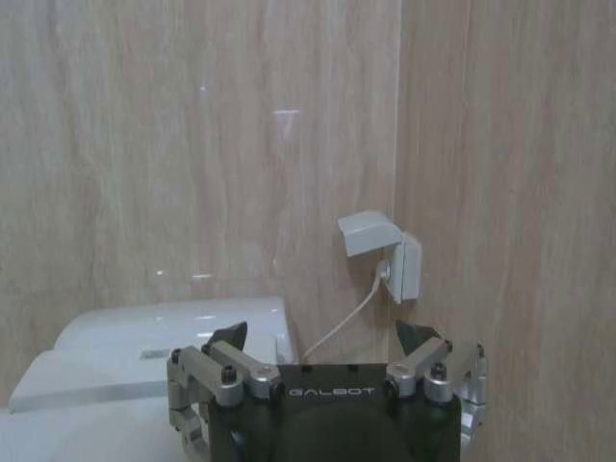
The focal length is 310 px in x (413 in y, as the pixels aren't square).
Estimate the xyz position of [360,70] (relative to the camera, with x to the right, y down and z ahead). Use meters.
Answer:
(0.113, -0.279, 0.700)

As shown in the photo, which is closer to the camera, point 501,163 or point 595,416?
point 595,416

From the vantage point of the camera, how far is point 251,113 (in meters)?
0.68

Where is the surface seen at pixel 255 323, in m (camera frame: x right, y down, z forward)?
(-0.098, 0.118, 0.562)

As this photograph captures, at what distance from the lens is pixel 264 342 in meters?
0.51

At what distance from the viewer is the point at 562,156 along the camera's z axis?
32.6 cm

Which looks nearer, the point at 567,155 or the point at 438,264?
the point at 567,155

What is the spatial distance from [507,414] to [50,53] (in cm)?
93.0

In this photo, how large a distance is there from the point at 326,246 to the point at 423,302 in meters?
0.24

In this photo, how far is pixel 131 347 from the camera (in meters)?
0.50

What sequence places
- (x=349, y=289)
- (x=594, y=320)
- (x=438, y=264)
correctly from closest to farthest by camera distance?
(x=594, y=320) < (x=438, y=264) < (x=349, y=289)

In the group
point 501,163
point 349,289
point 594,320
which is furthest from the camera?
point 349,289

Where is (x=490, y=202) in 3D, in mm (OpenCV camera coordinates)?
(251, -35, 432)

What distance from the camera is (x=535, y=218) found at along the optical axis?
360mm

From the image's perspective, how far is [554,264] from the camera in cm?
33.6

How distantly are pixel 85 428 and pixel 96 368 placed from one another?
0.272 ft

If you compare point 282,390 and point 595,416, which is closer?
point 282,390

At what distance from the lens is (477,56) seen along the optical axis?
454 millimetres

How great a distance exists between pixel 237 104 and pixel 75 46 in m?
0.33

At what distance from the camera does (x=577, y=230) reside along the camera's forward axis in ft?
1.02

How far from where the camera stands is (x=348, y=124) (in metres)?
0.71

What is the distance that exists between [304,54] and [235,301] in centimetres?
42.6

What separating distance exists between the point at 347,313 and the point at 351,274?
7.4 cm
